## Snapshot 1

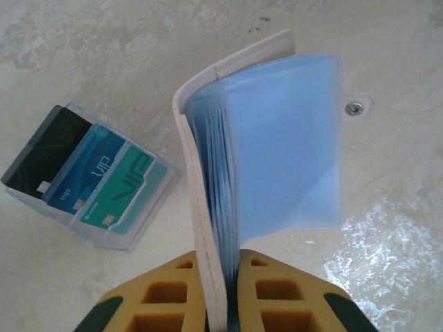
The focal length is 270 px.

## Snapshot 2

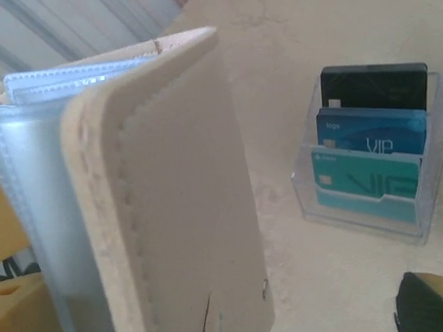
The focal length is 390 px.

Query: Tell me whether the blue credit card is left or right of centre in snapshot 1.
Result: Left.
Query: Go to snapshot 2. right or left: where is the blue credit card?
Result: Right.
